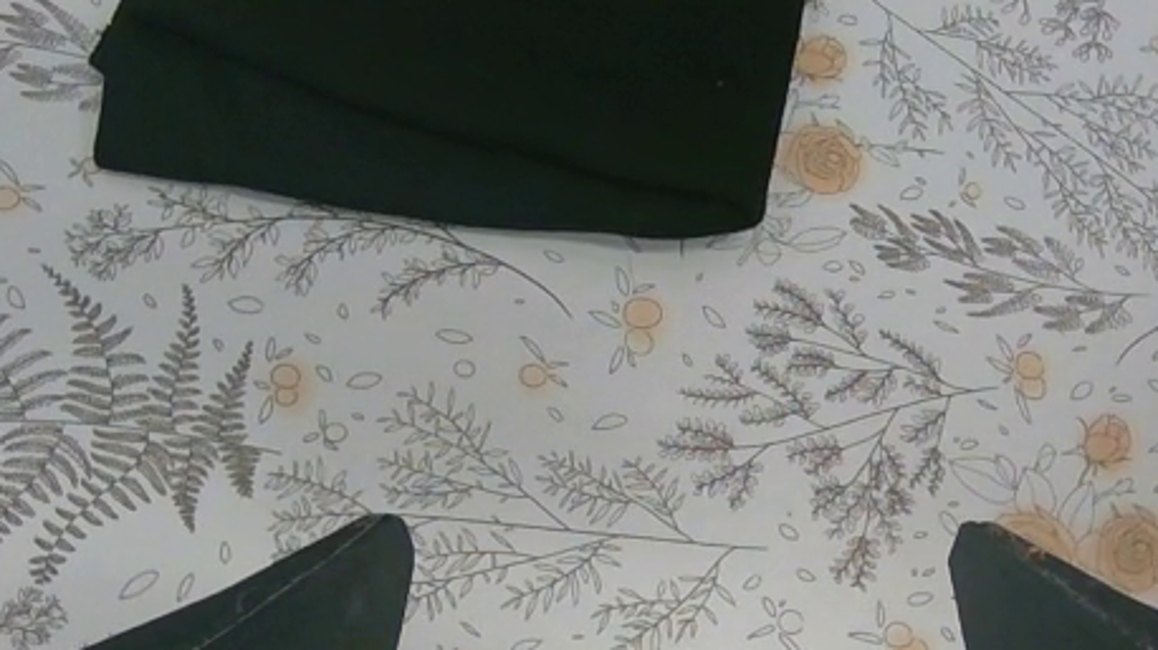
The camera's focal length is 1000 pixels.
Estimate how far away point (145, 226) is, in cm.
31.9
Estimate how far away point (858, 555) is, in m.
0.33
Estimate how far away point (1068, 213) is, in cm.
36.6
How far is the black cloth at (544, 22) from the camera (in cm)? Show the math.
Real size ≈ 22.7 cm
Opposite edges: (112, 22), (797, 22)
Apparent size = 797 − 112 = 685 px
Distance = focal length × real size ÷ apparent size = 1000 × 22.7 ÷ 685 = 33.1 cm
